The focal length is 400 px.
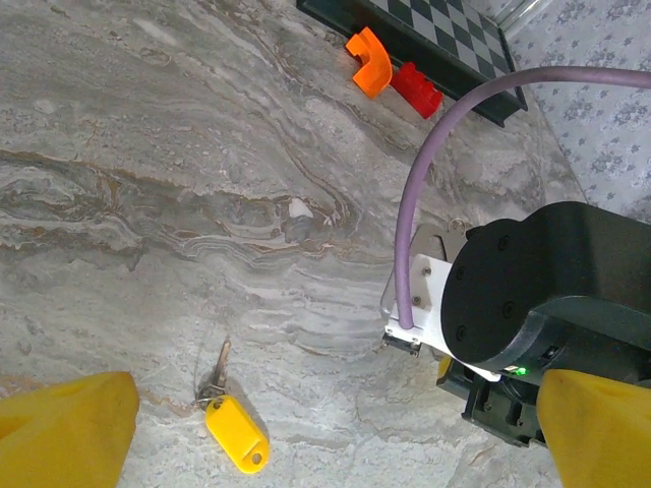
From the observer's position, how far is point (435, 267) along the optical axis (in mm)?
240

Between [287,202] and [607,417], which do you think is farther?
[287,202]

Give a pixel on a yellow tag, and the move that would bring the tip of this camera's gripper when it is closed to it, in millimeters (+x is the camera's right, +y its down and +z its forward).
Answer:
(238, 434), offset (-54, 74, 134)

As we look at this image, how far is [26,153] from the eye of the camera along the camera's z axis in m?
0.227

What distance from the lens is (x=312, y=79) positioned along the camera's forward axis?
396 mm

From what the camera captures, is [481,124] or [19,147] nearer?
[19,147]

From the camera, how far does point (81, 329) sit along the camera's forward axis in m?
0.209

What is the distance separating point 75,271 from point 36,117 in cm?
10.1

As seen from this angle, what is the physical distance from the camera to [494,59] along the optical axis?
0.581 metres

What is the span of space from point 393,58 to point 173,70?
0.929 feet

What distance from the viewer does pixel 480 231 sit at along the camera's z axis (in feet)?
0.551

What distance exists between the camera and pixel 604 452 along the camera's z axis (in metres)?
0.072

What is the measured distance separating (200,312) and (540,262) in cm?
19.3

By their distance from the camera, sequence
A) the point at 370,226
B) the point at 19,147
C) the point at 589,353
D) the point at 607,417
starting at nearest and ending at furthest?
the point at 607,417 < the point at 589,353 < the point at 19,147 < the point at 370,226

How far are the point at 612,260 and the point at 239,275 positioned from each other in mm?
212

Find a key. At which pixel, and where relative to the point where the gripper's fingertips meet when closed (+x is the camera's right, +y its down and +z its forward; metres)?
(217, 369), offset (-0.069, 0.040, 0.146)

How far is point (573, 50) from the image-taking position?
0.754m

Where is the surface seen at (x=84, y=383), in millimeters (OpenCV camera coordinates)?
(-52, 30, 84)

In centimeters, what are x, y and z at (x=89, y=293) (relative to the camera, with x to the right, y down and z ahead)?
(-13.2, 2.7, 21.7)
